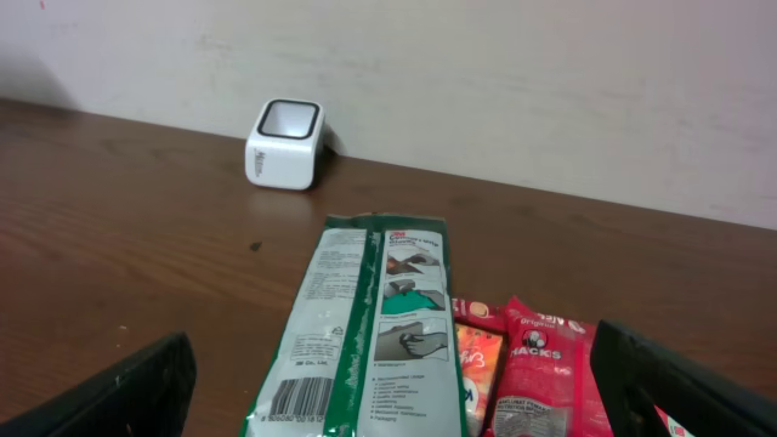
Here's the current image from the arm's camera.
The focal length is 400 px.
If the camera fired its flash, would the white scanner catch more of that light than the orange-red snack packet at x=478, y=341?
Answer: No.
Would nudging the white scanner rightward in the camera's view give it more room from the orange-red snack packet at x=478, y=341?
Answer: No.
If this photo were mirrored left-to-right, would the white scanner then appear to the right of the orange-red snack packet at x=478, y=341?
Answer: Yes.
